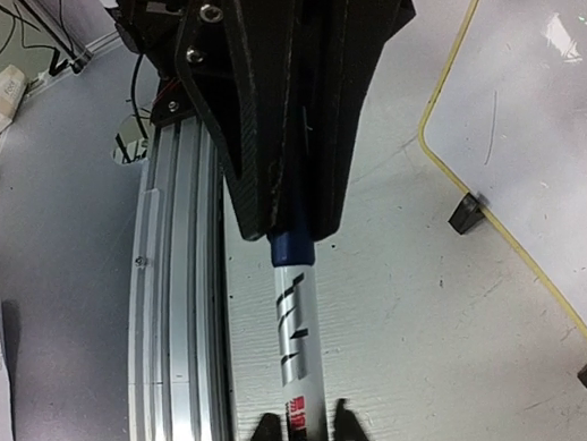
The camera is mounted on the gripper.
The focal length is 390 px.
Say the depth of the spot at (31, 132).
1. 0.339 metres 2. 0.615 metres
2.
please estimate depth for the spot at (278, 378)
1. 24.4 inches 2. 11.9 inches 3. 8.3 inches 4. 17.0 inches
2.
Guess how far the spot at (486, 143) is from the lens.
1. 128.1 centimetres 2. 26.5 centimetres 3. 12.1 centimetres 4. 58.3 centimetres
2.
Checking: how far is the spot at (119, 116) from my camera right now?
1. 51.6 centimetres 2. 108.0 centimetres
1.
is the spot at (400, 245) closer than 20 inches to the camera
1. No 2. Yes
2.
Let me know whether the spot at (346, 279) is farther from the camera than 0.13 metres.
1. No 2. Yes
2.
